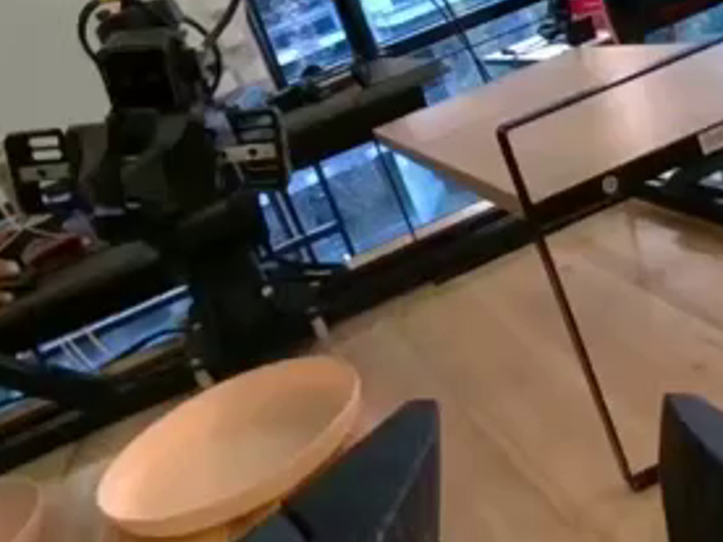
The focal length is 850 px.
[request] How long would a straight line from pixel column 27, row 354 to pixel column 252, row 349 be, in centimeters? Roughly is fine. Answer in a sentence.
[reply] I get 47 centimeters.
[request] I need to know which of pixel column 252, row 349 and pixel column 721, row 22 is farther from the camera. Answer in a sentence.
[reply] Pixel column 721, row 22 is further away.
[request] closer one? pixel column 305, row 132 / pixel column 176, row 236
Tell me briefly.
[reply] Should be pixel column 176, row 236.
[request] Depth order question: does pixel column 666, row 278 come after pixel column 27, row 354 going away from the camera? Write 1 for yes and 0 for no.
[reply] 0
[request] depth of pixel column 404, row 271
In centimeters, please. Roughly is fine. Answer in a sentence.
[reply] I'd estimate 78 centimeters.
